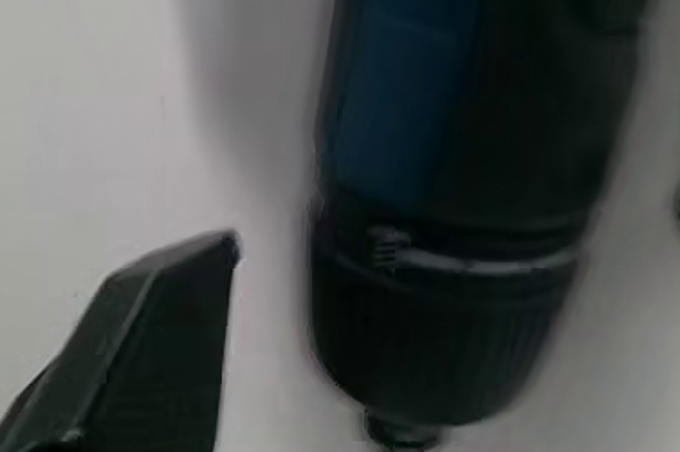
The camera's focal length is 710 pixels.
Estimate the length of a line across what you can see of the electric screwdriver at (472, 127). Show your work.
Real size: about 3.6 cm
Edges: (324, 88), (608, 163)
Size in pixels = sqrt((608 - 324)^2 + (163 - 88)^2) = 294 px
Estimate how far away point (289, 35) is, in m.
0.109
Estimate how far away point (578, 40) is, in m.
0.075
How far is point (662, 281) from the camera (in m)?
0.102
